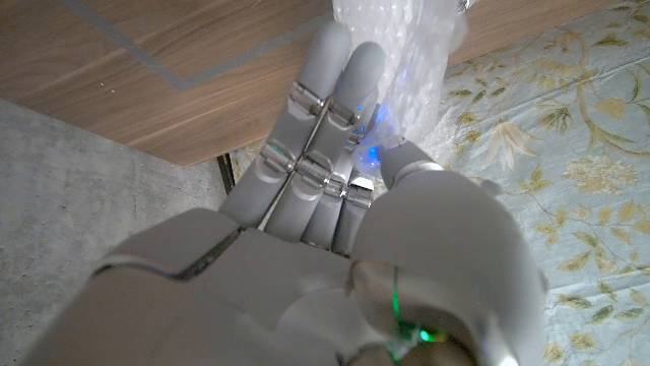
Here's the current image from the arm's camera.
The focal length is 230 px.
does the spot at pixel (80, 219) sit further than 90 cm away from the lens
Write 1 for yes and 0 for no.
0

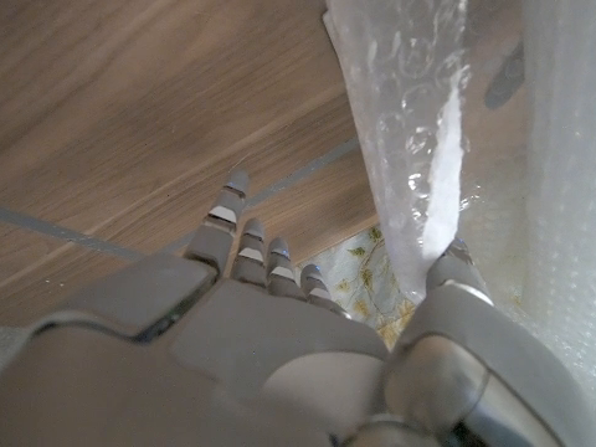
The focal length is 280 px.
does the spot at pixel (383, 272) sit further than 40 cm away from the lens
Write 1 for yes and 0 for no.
1

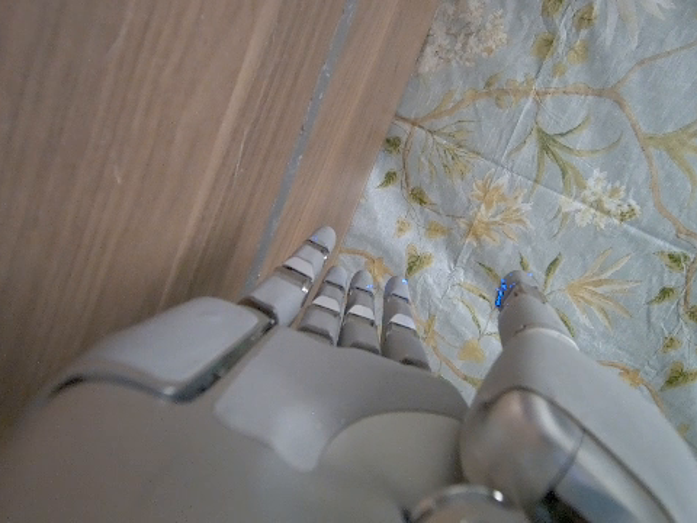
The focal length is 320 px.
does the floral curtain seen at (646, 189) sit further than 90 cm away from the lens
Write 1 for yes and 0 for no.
0

